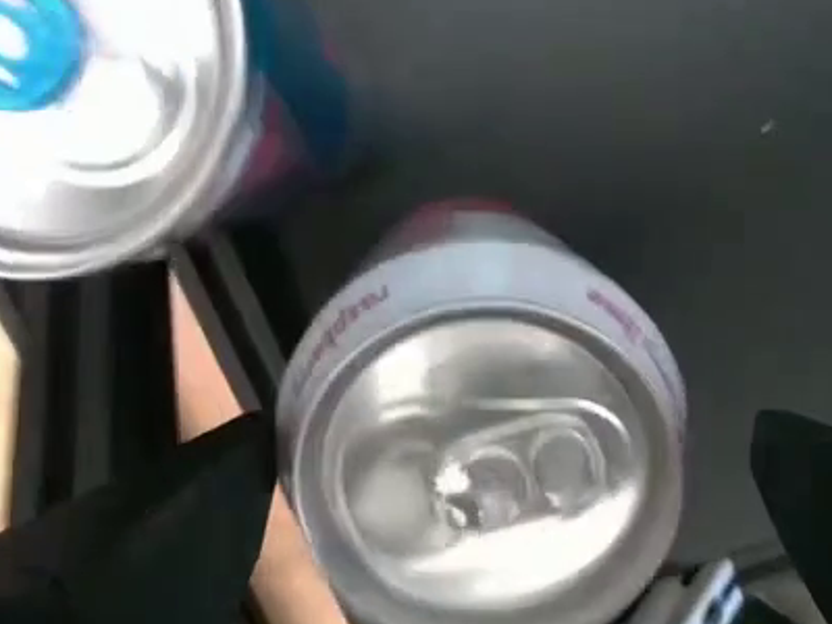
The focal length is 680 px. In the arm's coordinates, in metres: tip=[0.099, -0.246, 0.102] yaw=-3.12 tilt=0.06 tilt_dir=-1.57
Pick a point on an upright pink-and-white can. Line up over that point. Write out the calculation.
Upright pink-and-white can: pixel (477, 473)
Spot straight below the gripper: (513, 442)
Error right in the picture ≈ -0.007 m
Error up in the picture ≈ 0.004 m
Picture right, in the arm's axes = (cos(yaw), sin(yaw)) = (cos(-3.12), sin(-3.12)) = (-1.000, -0.022)
Picture up, in the arm's axes = (-sin(yaw), cos(yaw)) = (0.022, -1.000)
Move = error right * picture right + error up * picture up = -0.007 * (-1.000, -0.022) + 0.004 * (0.022, -1.000) = (0.007, -0.004) m
Target = tip + move = (0.099, -0.246) + (0.007, -0.004) = (0.106, -0.250) m
Distance to move = sqrt(0.007^2 + (-0.004)^2) = 0.008 m
Lined up before moving (within 0.02 m)? 0.008 < 0.02, so yes
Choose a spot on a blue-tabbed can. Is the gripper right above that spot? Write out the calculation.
Blue-tabbed can: pixel (9, 88)
Spot straight below the gripper: (513, 442)
Error right in the picture ≈ -0.057 m
Error up in the picture ≈ 0.053 m
Picture right, in the arm's axes = (cos(yaw), sin(yaw)) = (cos(-3.12), sin(-3.12)) = (-1.000, -0.022)
Picture up, in the arm's axes = (-sin(yaw), cos(yaw)) = (0.022, -1.000)
Move = error right * picture right + error up * picture up = -0.057 * (-1.000, -0.022) + 0.053 * (0.022, -1.000) = (0.058, -0.052) m
Target = tip + move = (0.099, -0.246) + (0.058, -0.052) = (0.157, -0.298) m
Distance to move = sqrt(0.058^2 + (-0.052)^2) = 0.078 m
Lined up (within 0.02 m)? 0.078 >= 0.02, so no
